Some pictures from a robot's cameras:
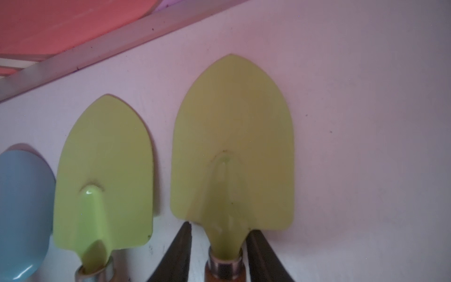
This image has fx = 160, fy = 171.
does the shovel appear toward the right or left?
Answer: left
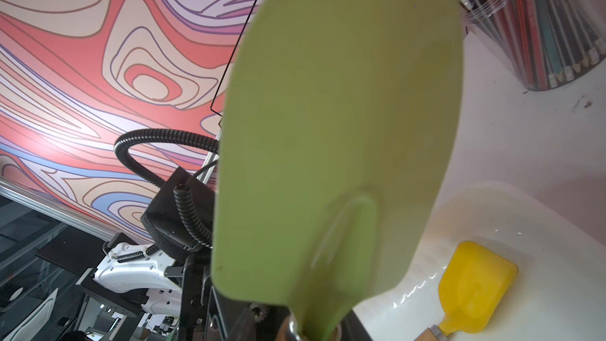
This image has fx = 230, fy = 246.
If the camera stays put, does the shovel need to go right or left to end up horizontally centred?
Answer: left
